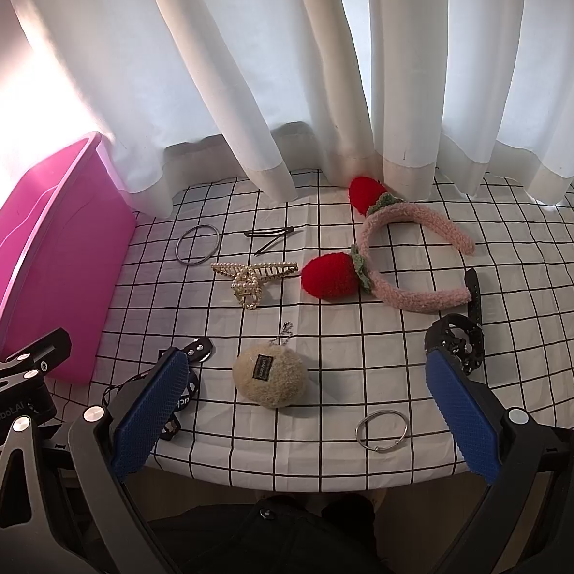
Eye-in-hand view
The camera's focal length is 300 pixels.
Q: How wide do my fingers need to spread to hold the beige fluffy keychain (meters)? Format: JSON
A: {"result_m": 0.078}
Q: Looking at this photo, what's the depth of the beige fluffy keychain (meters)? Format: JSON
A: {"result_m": 0.274}
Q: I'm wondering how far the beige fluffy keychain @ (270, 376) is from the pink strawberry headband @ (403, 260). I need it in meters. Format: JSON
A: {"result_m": 0.217}
